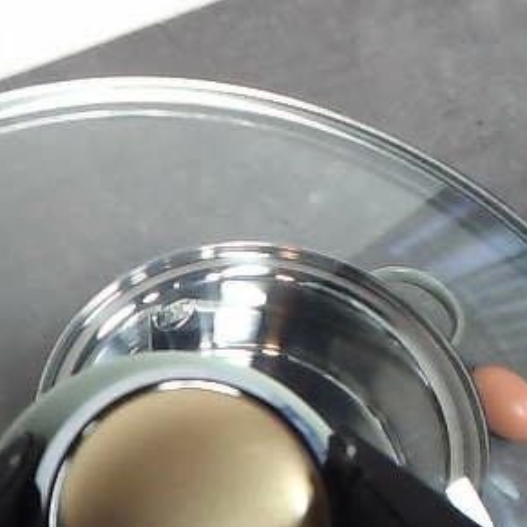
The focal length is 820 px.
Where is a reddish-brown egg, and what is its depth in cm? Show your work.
Position in the image: (511, 402)
Opposite edges: (500, 366), (524, 440)
Size in the image = sqrt((524 - 500)^2 + (440 - 366)^2) = 78 px
Actual size ≈ 5.0 cm
Distance = focal length * actual size / size in the image = 820 * 5.0 / 78 = 52.6 cm
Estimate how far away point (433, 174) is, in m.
0.283
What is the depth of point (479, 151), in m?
0.764
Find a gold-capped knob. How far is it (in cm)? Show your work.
Position in the image: (194, 506)
Opposite edges: (58, 526), (328, 526)
Size in the image = 328 - 58 = 270 px
Actual size ≈ 3.5 cm
Distance = focal length * actual size / size in the image = 820 * 3.5 / 270 = 10.6 cm
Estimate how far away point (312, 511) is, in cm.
10.8
